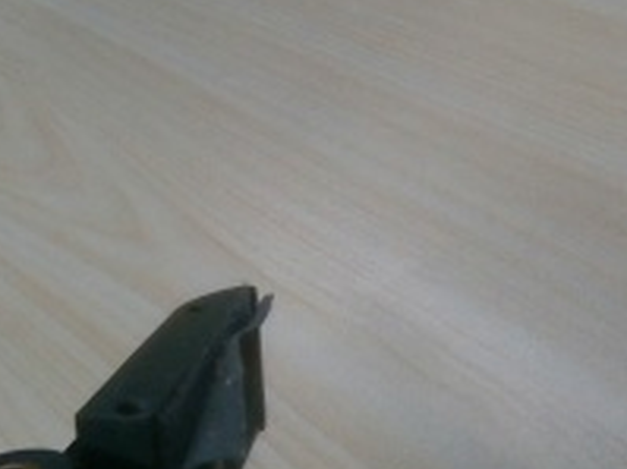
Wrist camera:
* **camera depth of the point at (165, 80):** 0.225 meters
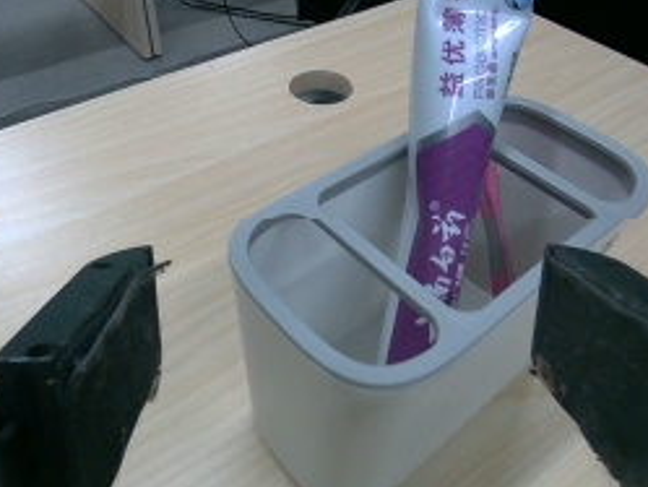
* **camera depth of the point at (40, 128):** 0.388 meters
